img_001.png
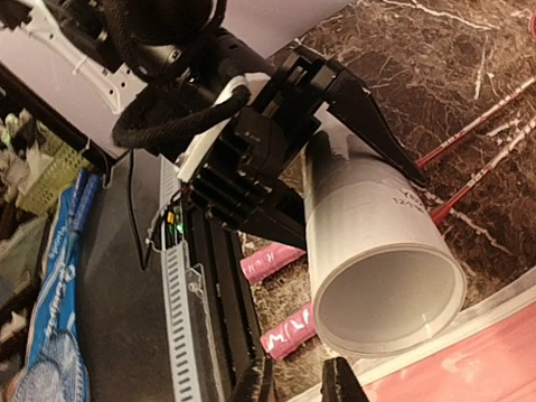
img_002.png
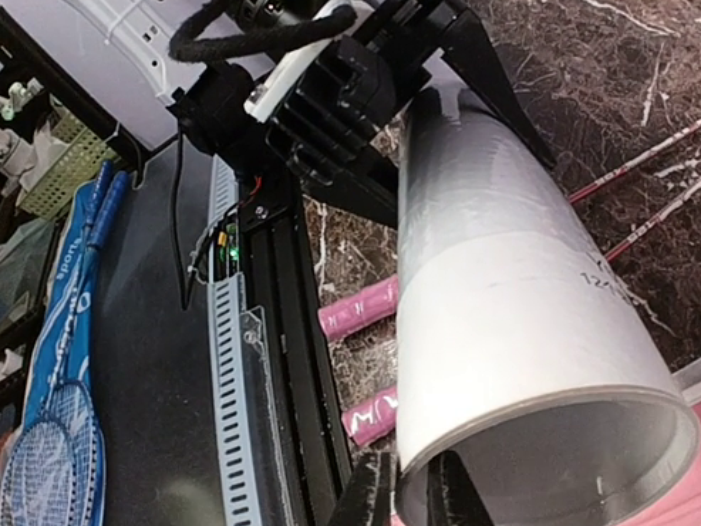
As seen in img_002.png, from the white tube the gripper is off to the left.
